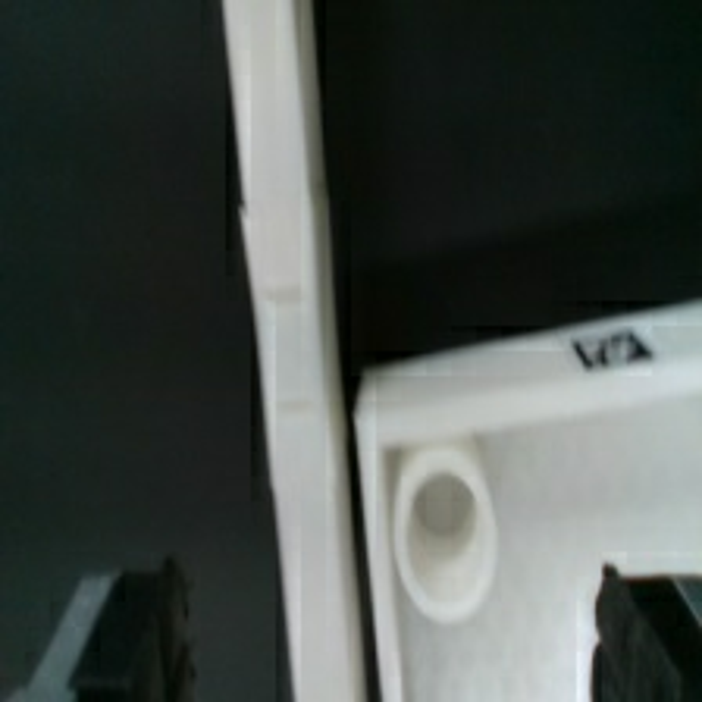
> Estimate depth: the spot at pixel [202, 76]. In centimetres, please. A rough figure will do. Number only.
18
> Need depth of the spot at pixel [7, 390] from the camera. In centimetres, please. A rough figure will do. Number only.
21
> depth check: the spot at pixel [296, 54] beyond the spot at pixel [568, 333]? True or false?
False
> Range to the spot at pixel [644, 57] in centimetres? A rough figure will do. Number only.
16
